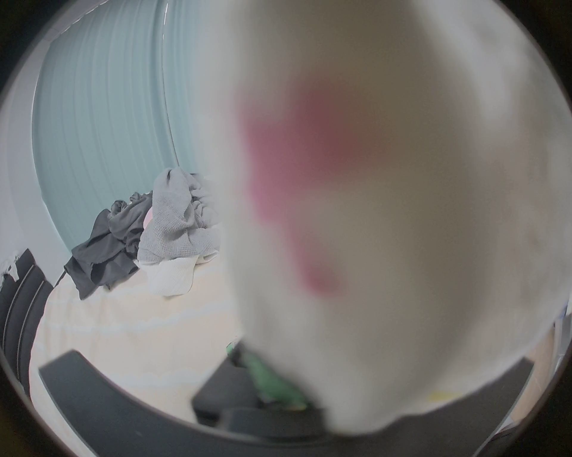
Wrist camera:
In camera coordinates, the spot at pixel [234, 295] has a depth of 0.174 m.
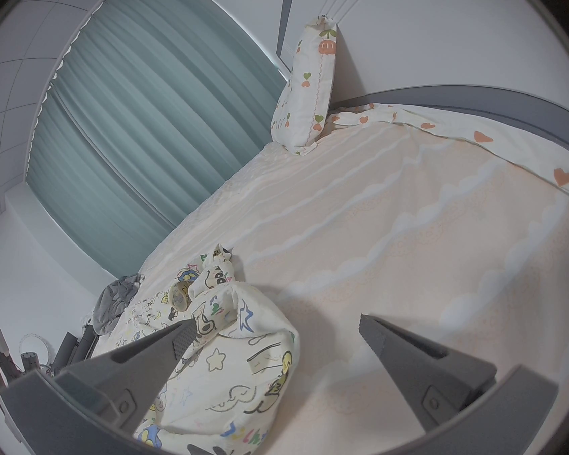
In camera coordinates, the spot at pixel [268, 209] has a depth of 0.320 m.
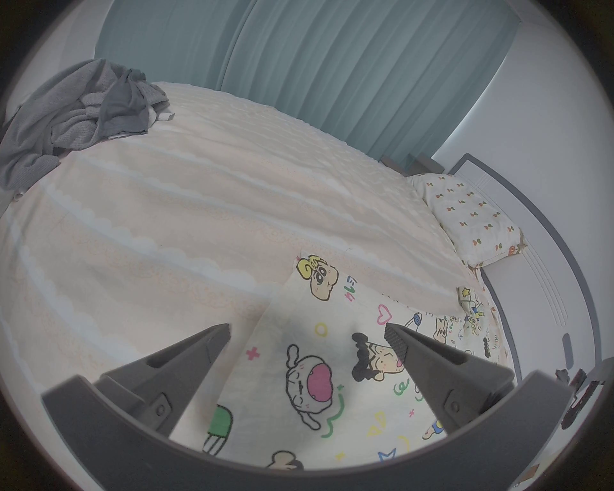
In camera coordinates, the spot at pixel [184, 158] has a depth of 0.185 m.
